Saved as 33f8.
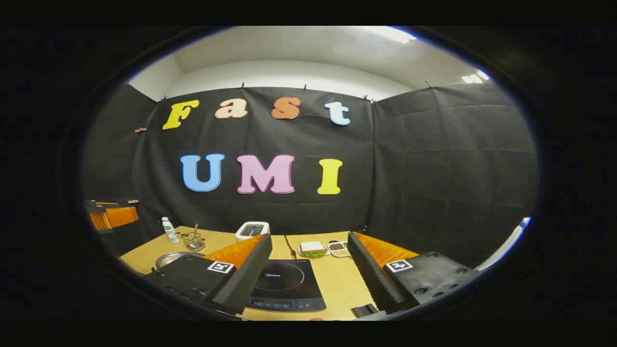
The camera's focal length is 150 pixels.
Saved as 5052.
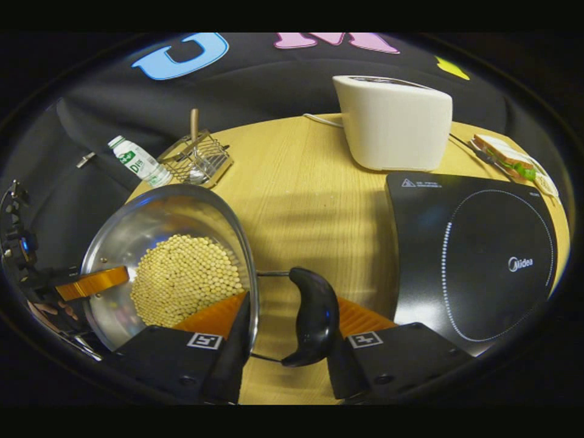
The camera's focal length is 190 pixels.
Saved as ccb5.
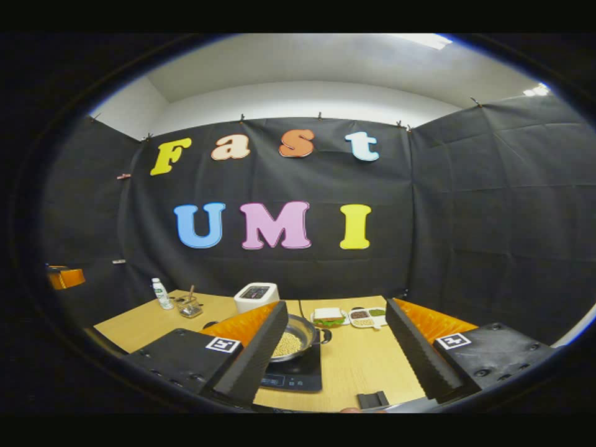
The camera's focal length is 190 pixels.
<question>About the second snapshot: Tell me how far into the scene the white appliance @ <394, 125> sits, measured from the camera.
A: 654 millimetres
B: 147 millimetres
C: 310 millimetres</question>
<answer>B</answer>
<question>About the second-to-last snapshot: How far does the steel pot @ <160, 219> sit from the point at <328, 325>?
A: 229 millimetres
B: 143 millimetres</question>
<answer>A</answer>
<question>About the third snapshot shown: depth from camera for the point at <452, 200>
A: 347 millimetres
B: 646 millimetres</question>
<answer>B</answer>
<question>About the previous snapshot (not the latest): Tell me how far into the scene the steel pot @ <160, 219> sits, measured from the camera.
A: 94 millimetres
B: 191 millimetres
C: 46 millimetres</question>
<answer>B</answer>
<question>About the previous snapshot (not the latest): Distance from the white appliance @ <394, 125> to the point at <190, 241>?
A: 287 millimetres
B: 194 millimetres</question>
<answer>A</answer>
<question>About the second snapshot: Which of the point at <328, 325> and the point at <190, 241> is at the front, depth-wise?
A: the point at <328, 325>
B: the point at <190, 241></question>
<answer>A</answer>
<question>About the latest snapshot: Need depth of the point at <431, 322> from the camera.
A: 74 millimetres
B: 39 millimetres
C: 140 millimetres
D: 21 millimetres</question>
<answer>A</answer>
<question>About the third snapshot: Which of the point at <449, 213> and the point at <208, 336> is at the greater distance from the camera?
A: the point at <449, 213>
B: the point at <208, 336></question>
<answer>A</answer>
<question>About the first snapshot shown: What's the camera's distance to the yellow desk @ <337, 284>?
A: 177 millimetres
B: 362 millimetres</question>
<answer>B</answer>
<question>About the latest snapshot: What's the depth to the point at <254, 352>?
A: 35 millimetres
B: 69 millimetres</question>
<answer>B</answer>
